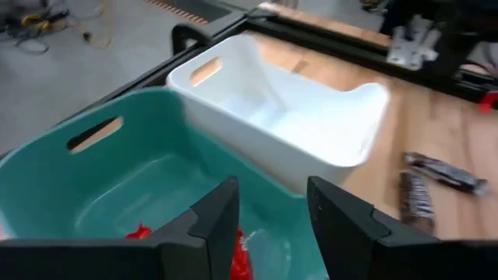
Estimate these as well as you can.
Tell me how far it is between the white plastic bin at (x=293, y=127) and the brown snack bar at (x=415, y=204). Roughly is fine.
Approx. 15 cm

